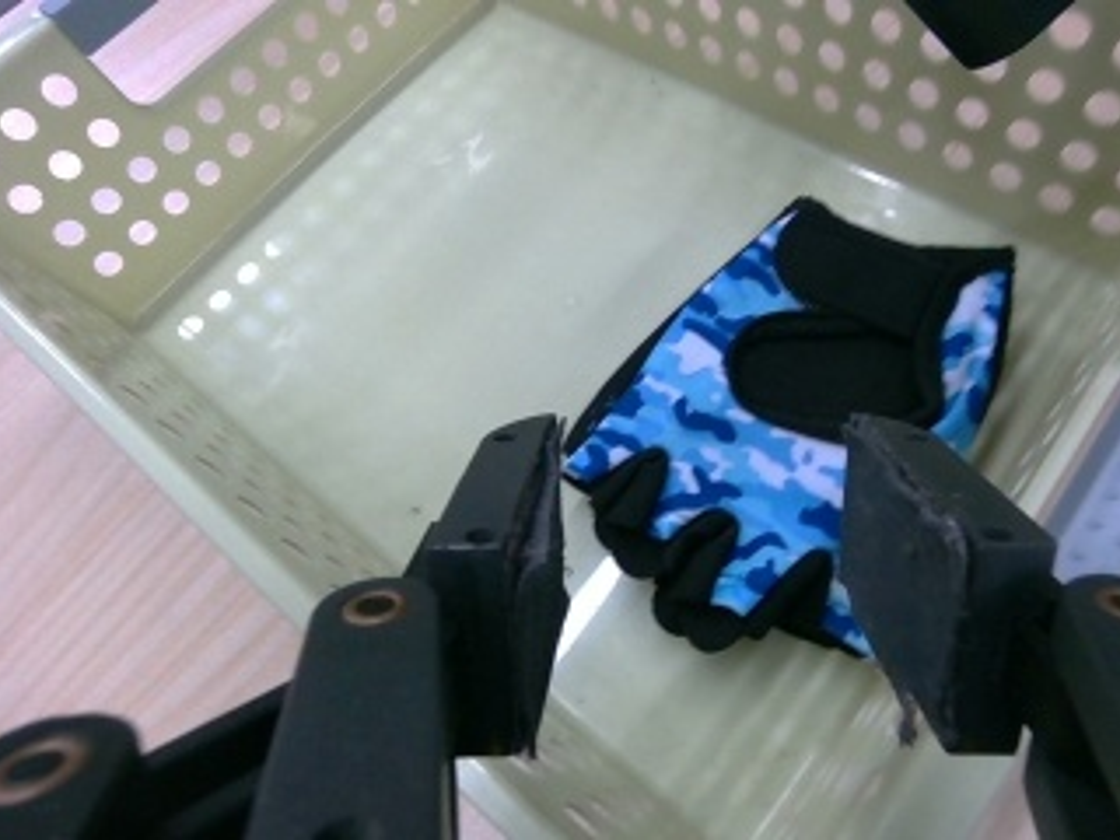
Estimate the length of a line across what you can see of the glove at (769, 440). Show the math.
Real size ≈ 11.5 cm
Edge pixels: (674, 631), (871, 237)
Apparent size = √((871 − 674)² + (631 − 237)²) = 441 px
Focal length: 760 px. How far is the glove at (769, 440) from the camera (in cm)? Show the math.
Distance from the camera = focal length × real size / apparent size = 760 × 11.5 / 441 = 19.8 cm
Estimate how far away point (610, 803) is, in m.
0.155
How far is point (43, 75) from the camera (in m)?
0.217
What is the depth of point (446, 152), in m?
0.282
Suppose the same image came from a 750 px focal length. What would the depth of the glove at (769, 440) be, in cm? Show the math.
Distance from the camera = focal length × real size / apparent size = 750 × 11.5 / 441 = 19.6 cm
